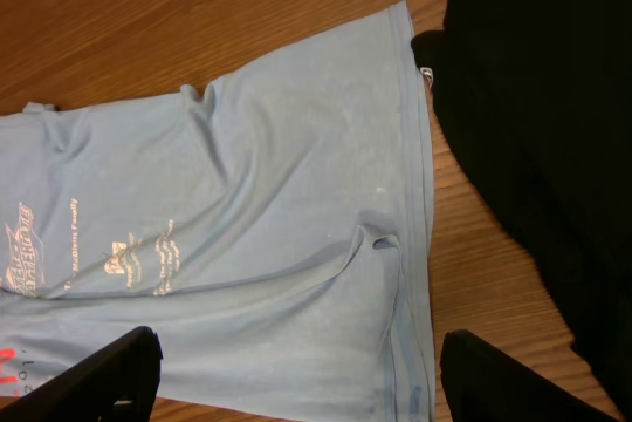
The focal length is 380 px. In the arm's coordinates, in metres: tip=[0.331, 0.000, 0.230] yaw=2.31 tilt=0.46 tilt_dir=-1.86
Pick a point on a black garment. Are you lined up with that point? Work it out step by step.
Black garment: pixel (556, 81)
Spot straight below the gripper: (370, 241)
Offset right in the image ≈ 0.134 m
Offset up in the image ≈ 0.124 m
Image right, in the arm's axes = (cos(yaw), sin(yaw)) = (cos(2.31), sin(2.31)) = (-0.674, 0.739)
Image up, in the arm's axes = (-sin(yaw), cos(yaw)) = (-0.739, -0.674)
Move = offset right × image right + offset up × image up = 0.134 × (-0.674, 0.739) + 0.124 × (-0.739, -0.674) = (-0.182, 0.015) m
New position = tip + move = (0.331, 0.000) + (-0.182, 0.015) = (0.149, 0.015) m
Distance to move = √((-0.182)² + 0.015²) = 0.183 m
Lined up (within 0.02 m)? 0.183 ≥ 0.02, so no
